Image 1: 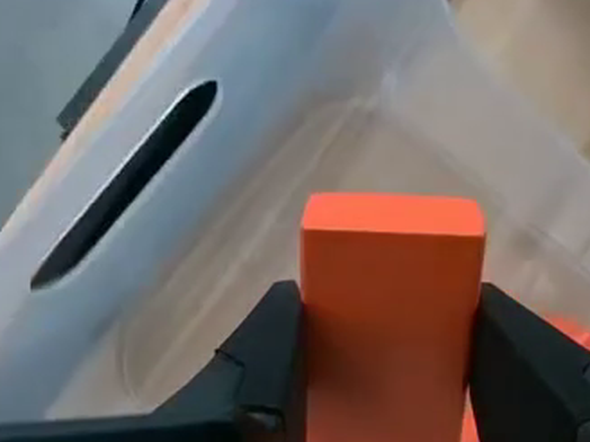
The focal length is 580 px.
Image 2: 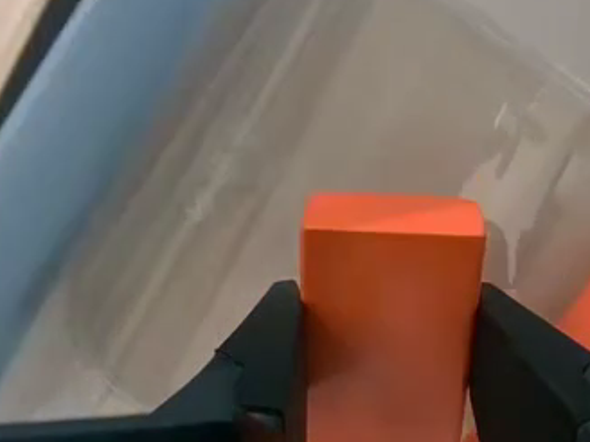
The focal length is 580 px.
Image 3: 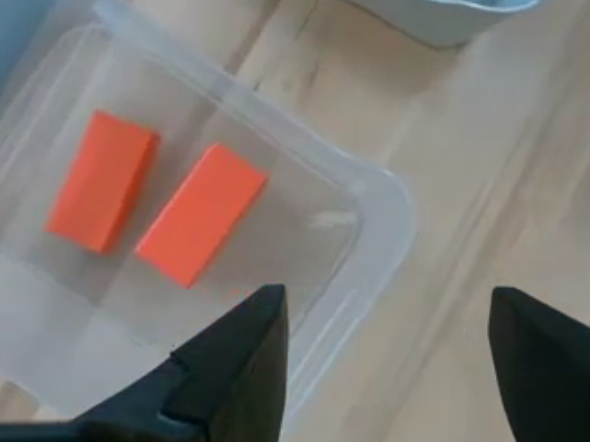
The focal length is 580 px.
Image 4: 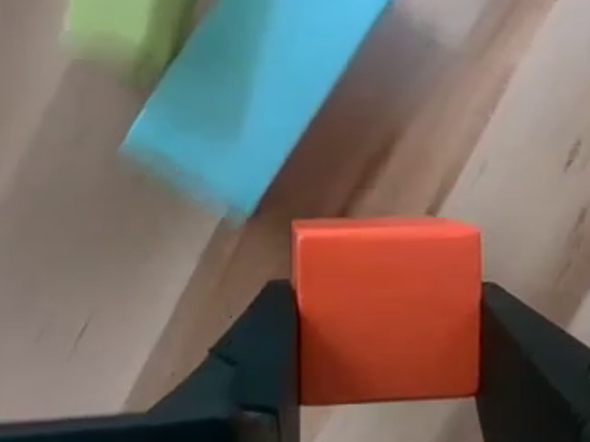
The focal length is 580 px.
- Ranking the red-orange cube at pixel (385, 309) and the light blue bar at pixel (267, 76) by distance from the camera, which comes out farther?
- The light blue bar.
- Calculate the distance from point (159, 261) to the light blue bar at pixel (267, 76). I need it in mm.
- Around 50 millimetres.
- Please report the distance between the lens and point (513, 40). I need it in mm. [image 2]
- Around 125 millimetres.
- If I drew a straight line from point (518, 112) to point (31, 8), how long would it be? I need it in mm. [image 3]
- Around 238 millimetres.
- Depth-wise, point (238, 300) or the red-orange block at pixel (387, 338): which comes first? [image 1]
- The red-orange block at pixel (387, 338).
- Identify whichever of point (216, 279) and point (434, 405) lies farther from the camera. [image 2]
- Point (216, 279).
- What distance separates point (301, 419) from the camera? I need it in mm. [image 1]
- Around 89 millimetres.
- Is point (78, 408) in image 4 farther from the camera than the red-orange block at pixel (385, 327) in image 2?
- Yes.
